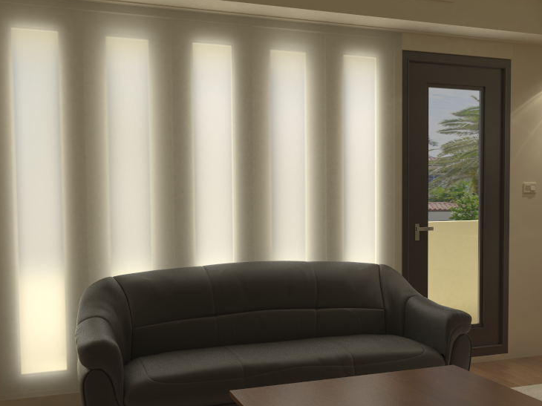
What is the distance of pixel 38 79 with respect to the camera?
4.20 meters

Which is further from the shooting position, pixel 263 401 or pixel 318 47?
pixel 318 47

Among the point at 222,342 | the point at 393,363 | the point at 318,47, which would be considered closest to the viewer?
the point at 393,363

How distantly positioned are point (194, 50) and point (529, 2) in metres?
2.58

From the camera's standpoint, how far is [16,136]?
416 centimetres

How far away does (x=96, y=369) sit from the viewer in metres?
3.32

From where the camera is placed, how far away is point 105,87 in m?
4.31

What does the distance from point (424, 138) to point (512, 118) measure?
2.75 feet

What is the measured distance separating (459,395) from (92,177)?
2.66m

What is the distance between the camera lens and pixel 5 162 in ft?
13.6

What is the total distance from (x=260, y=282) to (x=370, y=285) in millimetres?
794

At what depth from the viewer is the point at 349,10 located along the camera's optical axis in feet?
14.9

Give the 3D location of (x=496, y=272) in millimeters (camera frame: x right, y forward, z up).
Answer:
(1855, 5296, -573)

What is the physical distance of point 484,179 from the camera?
5258 mm

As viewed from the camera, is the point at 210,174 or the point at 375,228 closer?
the point at 210,174

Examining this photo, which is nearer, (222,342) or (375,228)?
(222,342)

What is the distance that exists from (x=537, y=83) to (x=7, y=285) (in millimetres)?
4286

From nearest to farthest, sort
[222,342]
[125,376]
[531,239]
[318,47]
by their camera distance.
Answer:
1. [125,376]
2. [222,342]
3. [318,47]
4. [531,239]

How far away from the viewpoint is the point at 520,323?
5.35m

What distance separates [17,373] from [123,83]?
1943mm

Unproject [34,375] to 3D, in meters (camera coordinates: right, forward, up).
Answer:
(-1.48, 4.18, -1.08)

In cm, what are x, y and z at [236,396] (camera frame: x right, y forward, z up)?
(-15, 286, -85)

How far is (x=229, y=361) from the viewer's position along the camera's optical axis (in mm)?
3578
